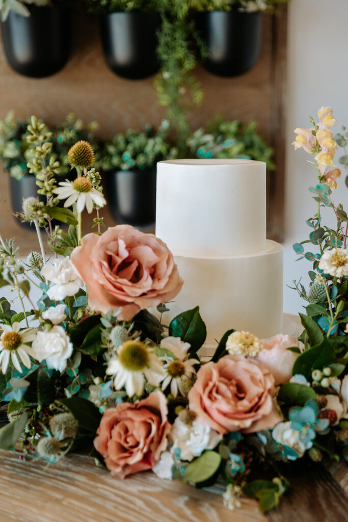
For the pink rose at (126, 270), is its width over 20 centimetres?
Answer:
no
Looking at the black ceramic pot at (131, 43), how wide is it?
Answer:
14.0 centimetres
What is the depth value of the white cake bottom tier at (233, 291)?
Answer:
93.7 centimetres
